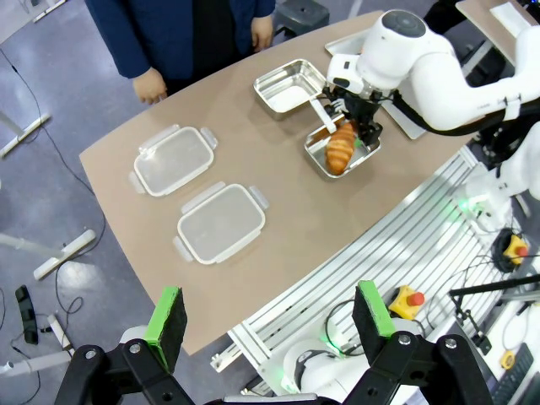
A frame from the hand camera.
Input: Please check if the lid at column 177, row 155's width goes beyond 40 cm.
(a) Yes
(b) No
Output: (b)
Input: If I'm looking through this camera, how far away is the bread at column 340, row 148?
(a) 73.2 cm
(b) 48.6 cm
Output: (a)
